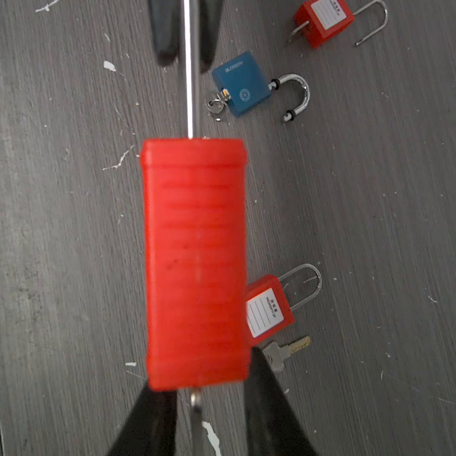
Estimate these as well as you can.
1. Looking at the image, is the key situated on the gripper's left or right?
right
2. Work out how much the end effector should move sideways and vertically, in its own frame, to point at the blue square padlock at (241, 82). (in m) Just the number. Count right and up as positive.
[+0.028, +0.035]
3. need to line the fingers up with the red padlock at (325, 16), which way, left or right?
right
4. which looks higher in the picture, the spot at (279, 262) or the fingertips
the spot at (279, 262)
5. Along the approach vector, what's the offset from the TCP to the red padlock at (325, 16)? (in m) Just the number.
0.278
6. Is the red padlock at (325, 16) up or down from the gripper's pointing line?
up
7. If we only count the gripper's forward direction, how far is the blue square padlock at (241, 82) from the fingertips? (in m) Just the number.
0.231
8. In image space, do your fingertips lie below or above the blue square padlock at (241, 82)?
below
